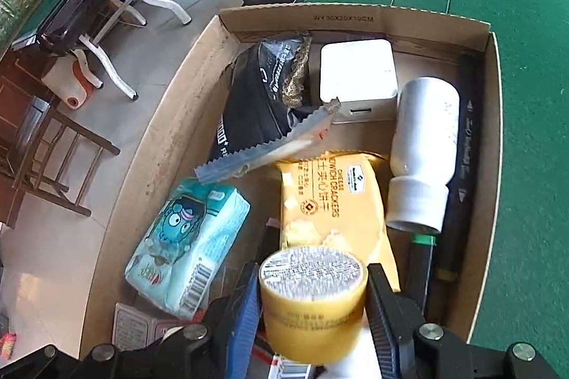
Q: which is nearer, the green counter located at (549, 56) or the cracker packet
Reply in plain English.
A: The cracker packet is closer to the camera.
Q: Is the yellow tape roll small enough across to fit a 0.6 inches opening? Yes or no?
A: No
